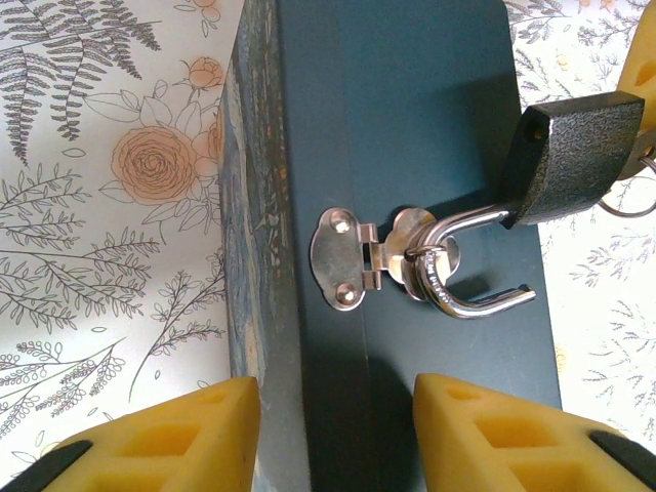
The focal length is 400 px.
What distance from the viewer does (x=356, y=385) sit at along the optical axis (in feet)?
0.27

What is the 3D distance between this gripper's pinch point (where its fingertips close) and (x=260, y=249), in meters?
0.04

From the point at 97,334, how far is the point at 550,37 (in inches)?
14.51

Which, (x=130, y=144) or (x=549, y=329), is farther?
(x=130, y=144)

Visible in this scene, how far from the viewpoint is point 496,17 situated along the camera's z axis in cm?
11.8

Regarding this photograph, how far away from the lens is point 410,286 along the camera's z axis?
9.3 centimetres

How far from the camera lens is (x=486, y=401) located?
0.245 ft

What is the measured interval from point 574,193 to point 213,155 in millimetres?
170

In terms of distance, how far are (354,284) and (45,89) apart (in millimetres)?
193

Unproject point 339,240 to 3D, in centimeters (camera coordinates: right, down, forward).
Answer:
(0.2, -0.1, 8.6)

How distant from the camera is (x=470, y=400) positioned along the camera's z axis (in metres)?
0.07

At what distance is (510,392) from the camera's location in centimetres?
10.3

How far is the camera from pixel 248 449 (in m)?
0.08

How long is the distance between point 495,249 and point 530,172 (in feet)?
0.07

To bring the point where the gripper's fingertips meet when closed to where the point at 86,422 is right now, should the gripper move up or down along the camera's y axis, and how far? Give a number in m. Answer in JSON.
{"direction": "down", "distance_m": 0.045}

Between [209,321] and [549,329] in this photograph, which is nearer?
[549,329]

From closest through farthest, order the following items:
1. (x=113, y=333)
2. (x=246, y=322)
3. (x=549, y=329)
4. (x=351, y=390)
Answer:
(x=351, y=390) < (x=549, y=329) < (x=246, y=322) < (x=113, y=333)

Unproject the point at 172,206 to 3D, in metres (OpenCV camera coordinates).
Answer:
(-0.080, -0.020, 0.201)

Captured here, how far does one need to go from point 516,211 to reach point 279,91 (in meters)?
0.06

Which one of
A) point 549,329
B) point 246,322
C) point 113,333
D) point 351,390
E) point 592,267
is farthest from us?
point 592,267

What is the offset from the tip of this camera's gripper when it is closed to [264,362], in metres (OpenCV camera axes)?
(-0.021, -0.002, 0.019)

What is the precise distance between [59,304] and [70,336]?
0.01 metres

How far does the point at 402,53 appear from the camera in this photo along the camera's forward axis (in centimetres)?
10.4

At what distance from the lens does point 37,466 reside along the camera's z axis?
0.06m

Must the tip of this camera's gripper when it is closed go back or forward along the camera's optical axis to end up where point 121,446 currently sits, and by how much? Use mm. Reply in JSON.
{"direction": "back", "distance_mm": 31}

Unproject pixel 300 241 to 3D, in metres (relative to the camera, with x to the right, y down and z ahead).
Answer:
(-0.006, -0.001, 0.084)

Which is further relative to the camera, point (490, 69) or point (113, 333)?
point (113, 333)
